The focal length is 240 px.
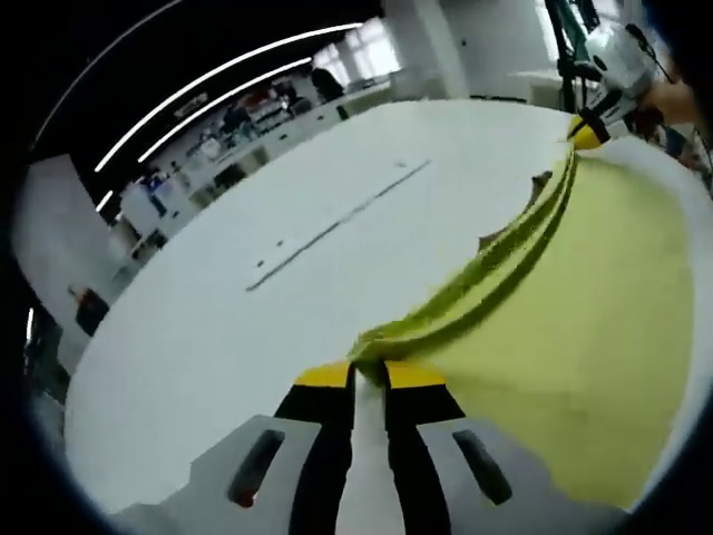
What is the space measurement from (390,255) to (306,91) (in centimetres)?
569.2

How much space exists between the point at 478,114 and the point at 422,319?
516 mm

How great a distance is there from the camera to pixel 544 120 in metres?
0.318

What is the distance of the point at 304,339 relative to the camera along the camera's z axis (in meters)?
0.163

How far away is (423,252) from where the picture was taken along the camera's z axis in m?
0.186

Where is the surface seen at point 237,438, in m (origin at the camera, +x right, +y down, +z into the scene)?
(-0.038, 0.052, 0.047)

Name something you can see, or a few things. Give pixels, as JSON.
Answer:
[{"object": "yellow garment", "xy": [579, 301]}]

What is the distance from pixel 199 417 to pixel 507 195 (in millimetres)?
351

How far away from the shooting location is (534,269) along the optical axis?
0.421ft

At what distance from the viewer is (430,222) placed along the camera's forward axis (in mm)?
209

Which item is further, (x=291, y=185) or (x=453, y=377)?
(x=291, y=185)

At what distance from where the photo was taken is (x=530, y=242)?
0.475ft

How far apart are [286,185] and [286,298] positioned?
0.299m

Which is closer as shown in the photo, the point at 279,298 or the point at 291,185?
the point at 279,298

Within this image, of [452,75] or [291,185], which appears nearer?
[291,185]

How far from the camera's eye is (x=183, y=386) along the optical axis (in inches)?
6.16

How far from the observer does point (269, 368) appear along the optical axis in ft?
0.499

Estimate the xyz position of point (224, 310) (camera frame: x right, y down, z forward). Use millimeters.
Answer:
(-152, 53, 218)
